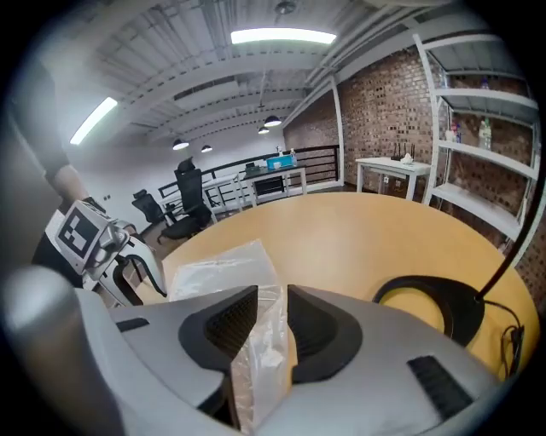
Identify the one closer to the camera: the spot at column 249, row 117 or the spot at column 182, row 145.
The spot at column 182, row 145
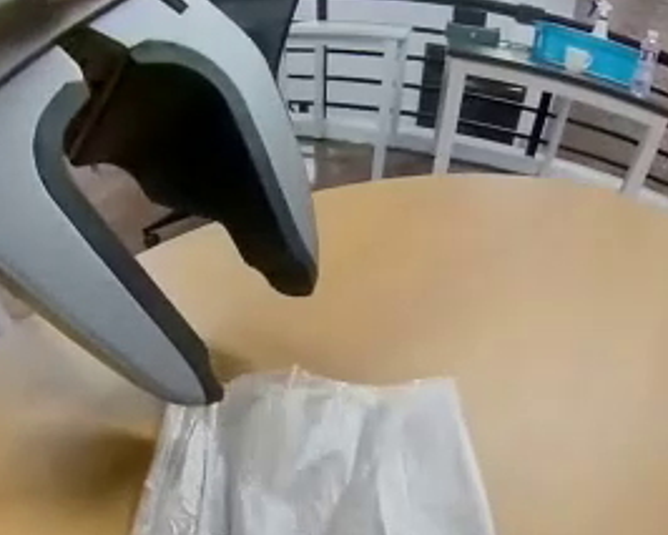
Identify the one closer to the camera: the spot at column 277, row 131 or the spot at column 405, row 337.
The spot at column 277, row 131
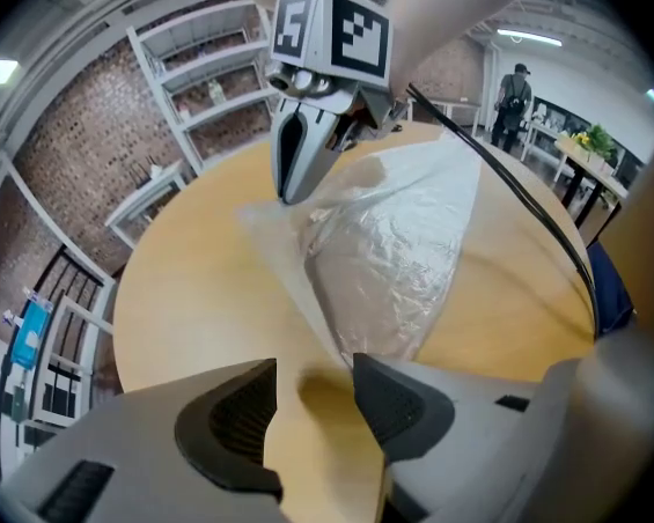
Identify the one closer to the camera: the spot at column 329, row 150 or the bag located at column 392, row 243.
The spot at column 329, row 150
